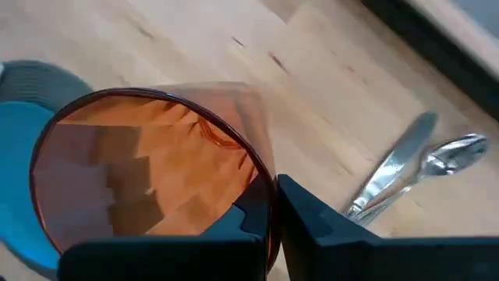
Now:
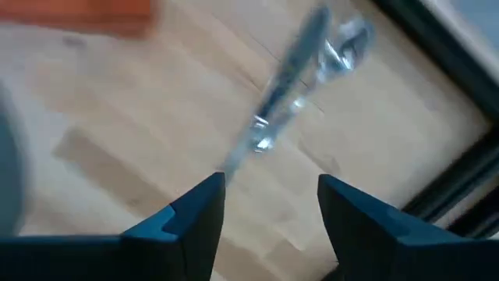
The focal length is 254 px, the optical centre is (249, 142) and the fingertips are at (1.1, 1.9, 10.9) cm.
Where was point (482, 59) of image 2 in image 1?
out of view
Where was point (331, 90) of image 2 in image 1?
[431, 188]
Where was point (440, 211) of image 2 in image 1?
out of view
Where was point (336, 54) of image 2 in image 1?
[441, 159]
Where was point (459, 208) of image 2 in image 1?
out of view
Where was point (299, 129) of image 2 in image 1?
[393, 218]
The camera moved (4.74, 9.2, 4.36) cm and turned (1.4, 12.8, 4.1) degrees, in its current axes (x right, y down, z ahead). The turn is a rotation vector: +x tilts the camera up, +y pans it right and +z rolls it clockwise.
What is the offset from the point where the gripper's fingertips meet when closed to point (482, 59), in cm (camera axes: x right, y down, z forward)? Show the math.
Same point in image 1: out of view, so can't triangulate
Estimated depth ≈ 22.8 cm
Right of the camera ≈ 21.2 cm
Down from the camera ≈ -7.5 cm
From the fingertips = (right, down, depth) − fingertips = (21.2, -7.5, 22.8) − (1.1, 1.9, 10.9) = (20.1, -9.4, 11.9) cm
Between the fingers? no
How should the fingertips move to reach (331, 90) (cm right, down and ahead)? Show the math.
Same point in image 1: (431, 188)
Lens distortion: small
Corrected for the turn = (431, 188) rotated by (-1.4, -12.8, -4.1) degrees = (359, 179)
Disparity in y = 179 − 90 = 89 px
Pixels from centre = 179 − 142 = 37 px
Depth = (focal length × move down − pixels from centre × move ahead) ÷ disparity = (254 × 9.2 − 37 × 4.36) ÷ 89 = (2336.8 − 161.32) ÷ 89 = 2175.48 ÷ 89 = 24.4 cm
Right of the camera = (x − centre x) × depth ÷ focal length = (331 − 249) × 24.4 ÷ 254 = 7.9 cm
Down from the camera = (y − centre y) × depth ÷ focal length = (90 − 142) × 24.4 ÷ 254 = -5.0 cm
From the fingertips = (right, down, depth) − fingertips = (7.9, -5.0, 24.4) − (1.1, 1.9, 10.9) = (6.8, -6.9, 13.5) cm
Between the fingers? no
